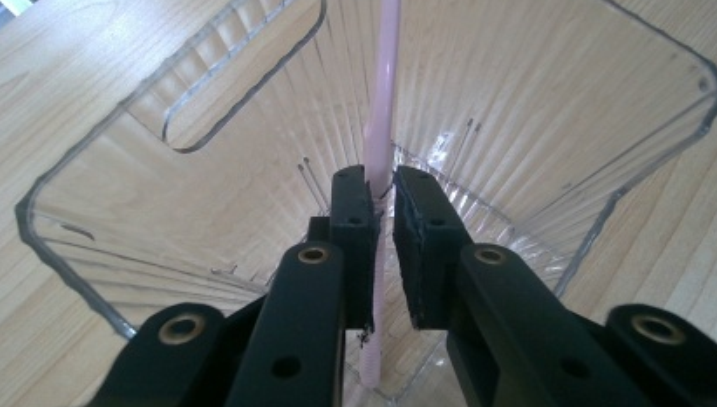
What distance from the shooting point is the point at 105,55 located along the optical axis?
0.748 ft

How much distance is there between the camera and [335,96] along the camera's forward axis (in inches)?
8.13

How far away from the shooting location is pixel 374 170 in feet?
0.33

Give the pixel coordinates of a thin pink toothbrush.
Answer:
(382,100)

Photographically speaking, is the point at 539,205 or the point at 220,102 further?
the point at 220,102

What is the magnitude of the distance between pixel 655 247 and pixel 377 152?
0.485 ft

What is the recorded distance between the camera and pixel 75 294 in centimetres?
17.8

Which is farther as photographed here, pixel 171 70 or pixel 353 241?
pixel 171 70

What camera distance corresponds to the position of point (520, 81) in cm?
20.2

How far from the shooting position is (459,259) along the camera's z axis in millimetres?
77

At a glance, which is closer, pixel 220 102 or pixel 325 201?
pixel 325 201

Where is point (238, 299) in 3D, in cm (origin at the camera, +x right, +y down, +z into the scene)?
(-5.5, 4.4, 17.2)

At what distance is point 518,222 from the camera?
0.18 m

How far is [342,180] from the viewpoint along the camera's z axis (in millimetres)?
101

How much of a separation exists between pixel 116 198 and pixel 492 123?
0.651 feet

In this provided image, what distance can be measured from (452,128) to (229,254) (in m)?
0.13

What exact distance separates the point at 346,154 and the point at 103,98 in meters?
0.15

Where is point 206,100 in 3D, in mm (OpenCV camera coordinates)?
(-85, -58, 212)
